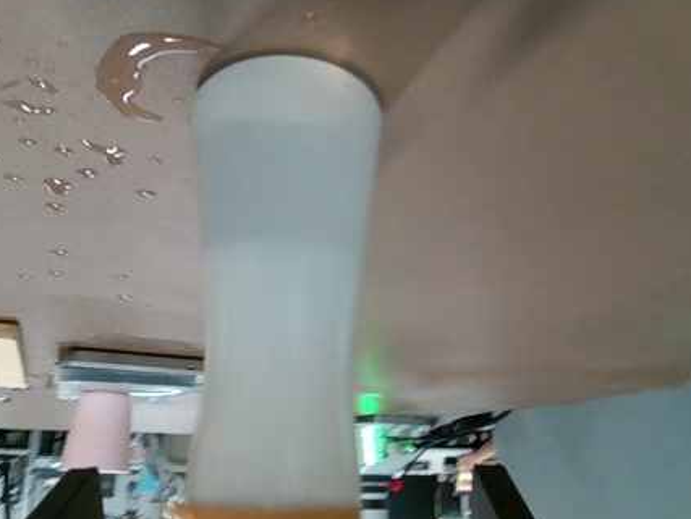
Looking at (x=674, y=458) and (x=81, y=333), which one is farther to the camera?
(x=674, y=458)

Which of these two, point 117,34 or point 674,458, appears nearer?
point 117,34

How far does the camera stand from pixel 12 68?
214 millimetres

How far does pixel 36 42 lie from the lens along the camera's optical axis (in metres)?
0.201

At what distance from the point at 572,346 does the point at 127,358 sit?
476 millimetres

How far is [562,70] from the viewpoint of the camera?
21.7 centimetres

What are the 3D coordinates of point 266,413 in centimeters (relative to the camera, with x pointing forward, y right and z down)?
(18.1, -2.3, 4.4)

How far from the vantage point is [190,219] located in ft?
1.117

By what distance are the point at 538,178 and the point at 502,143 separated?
0.134 feet

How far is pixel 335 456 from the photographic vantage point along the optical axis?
7.23 inches

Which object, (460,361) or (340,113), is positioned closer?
(340,113)

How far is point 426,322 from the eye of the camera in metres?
0.567

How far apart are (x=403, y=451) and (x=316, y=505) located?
4.011 ft

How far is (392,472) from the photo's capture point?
52.57 inches

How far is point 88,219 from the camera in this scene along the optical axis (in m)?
0.340

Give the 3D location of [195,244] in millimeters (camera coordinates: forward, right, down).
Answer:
(376, -91, -9)

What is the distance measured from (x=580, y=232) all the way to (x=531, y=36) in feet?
0.596

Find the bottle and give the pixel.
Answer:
[279,338]
